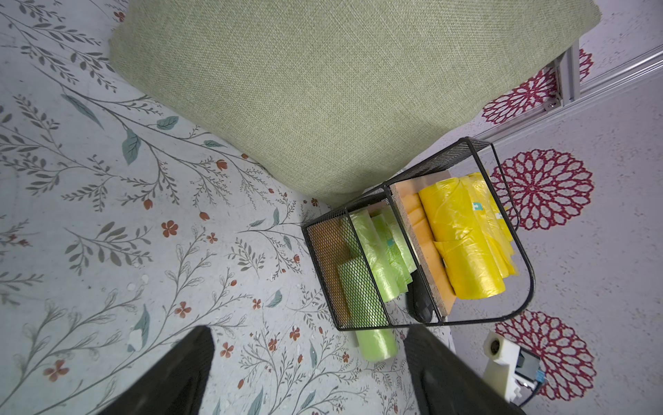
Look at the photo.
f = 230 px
<question>Tell me how far into the scene point 533,237 sits, measured from the camera.</question>
<answer>approximately 59.5 cm</answer>
<question>How far from the camera would you say point 174,335 is?</question>
<answer>approximately 21.8 cm</answer>
<question>If I'm looking through this camera, how far away is point 572,98?</question>
<answer>approximately 56.5 cm</answer>
<question>Checking: how far is point 55,173 from my camera right now?</question>
<answer>approximately 19.9 cm</answer>
